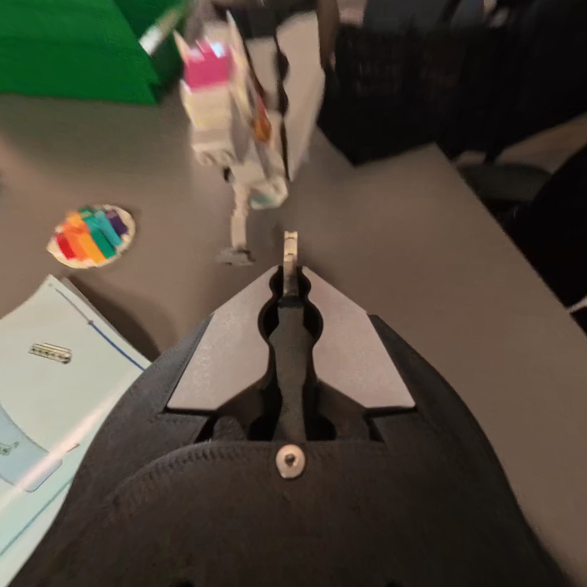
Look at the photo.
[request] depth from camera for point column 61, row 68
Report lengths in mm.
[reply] 266 mm
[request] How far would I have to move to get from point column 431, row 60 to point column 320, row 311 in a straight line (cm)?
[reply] 27 cm
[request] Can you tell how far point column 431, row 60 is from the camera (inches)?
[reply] 8 in
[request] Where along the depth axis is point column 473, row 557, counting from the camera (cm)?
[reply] 4 cm
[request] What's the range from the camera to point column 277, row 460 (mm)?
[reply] 50 mm
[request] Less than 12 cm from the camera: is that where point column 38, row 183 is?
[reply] no
